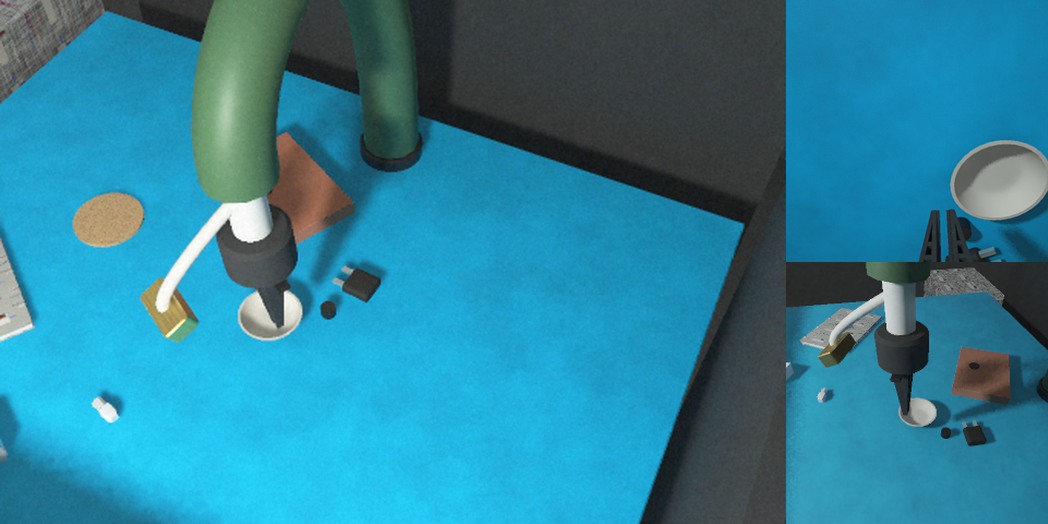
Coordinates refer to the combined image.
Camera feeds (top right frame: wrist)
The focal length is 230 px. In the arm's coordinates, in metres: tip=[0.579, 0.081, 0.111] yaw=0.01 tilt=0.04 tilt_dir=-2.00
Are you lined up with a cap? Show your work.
Cap: pixel (965, 227)
Going straight down, the gripper lands at: (942, 160)
Error right in the image ≈ 0.019 m
Error up in the image ≈ -0.067 m
Image right, in the arm's axes = (cos(yaw), sin(yaw)) = (cos(0.01), sin(0.01)) = (1.000, 0.010)
Image up, in the arm's axes = (-sin(yaw), cos(yaw)) = (-0.010, 1.000)
Move = error right * image right + error up * image up = 0.019 * (1.000, 0.010) + (-0.067) * (-0.010, 1.000) = (0.020, -0.067) m
New position = tip + move = (0.579, 0.081) + (0.020, -0.067) = (0.599, 0.014) m
Length of the move = sqrt(0.020^2 + (-0.067)^2) = 0.070 m
Lined up (within 0.02 m)? 0.070 >= 0.02, so no
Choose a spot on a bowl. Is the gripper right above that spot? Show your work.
Bowl: pixel (1001, 180)
Going straight down, the gripper lands at: (942, 160)
Error right in the image ≈ 0.050 m
Error up in the image ≈ -0.020 m
Image right, in the arm's axes = (cos(yaw), sin(yaw)) = (cos(0.01), sin(0.01)) = (1.000, 0.010)
Image up, in the arm's axes = (-sin(yaw), cos(yaw)) = (-0.010, 1.000)
Move = error right * image right + error up * image up = 0.050 * (1.000, 0.010) + (-0.020) * (-0.010, 1.000) = (0.050, -0.019) m
New position = tip + move = (0.579, 0.081) + (0.050, -0.019) = (0.629, 0.062) m
Length of the move = sqrt(0.050^2 + (-0.019)^2) = 0.053 m
Lined up (within 0.02 m)? 0.053 >= 0.02, so no
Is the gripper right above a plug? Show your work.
Plug: pixel (980, 261)
Going straight down, the gripper lands at: (942, 160)
Error right in the image ≈ 0.034 m
Error up in the image ≈ -0.115 m
Image right, in the arm's axes = (cos(yaw), sin(yaw)) = (cos(0.01), sin(0.01)) = (1.000, 0.010)
Image up, in the arm's axes = (-sin(yaw), cos(yaw)) = (-0.010, 1.000)
Move = error right * image right + error up * image up = 0.034 * (1.000, 0.010) + (-0.115) * (-0.010, 1.000) = (0.035, -0.115) m
New position = tip + move = (0.579, 0.081) + (0.035, -0.115) = (0.614, -0.034) m
Length of the move = sqrt(0.035^2 + (-0.115)^2) = 0.120 m
Lined up (within 0.02 m)? 0.120 >= 0.02, so no
